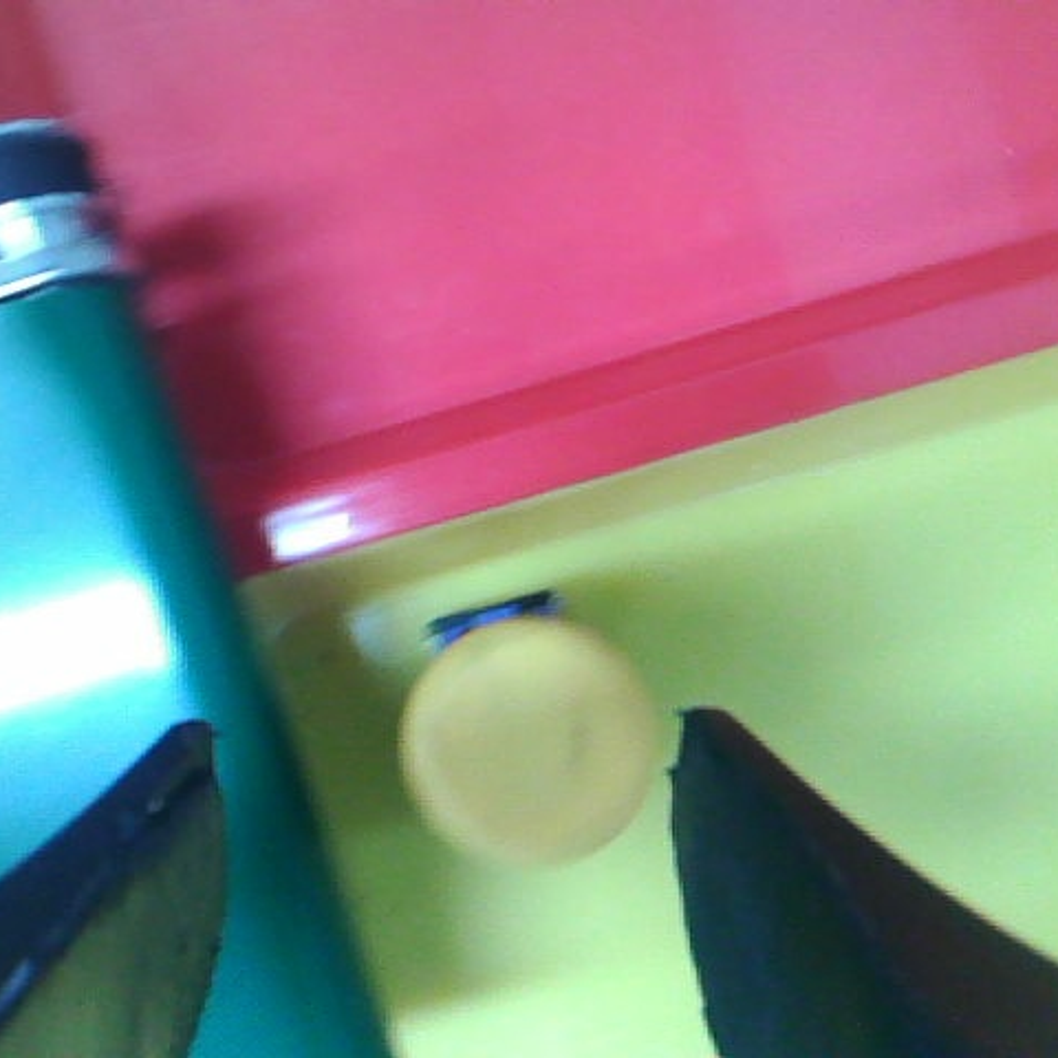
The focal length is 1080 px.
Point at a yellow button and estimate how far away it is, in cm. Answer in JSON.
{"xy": [532, 726], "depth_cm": 16.2}
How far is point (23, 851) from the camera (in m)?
0.17
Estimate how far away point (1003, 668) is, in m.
0.24
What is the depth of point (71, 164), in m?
0.17
